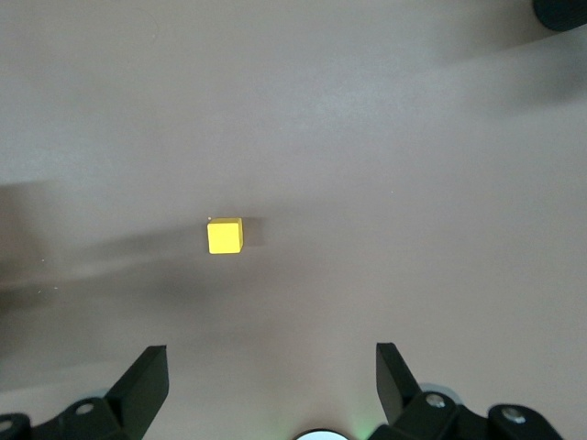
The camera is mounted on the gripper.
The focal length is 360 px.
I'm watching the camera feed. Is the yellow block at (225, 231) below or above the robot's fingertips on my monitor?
In the picture, the yellow block at (225, 231) is above the robot's fingertips.
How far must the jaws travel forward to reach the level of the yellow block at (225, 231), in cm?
39.1 cm or so.
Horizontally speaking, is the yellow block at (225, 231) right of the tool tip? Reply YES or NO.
NO
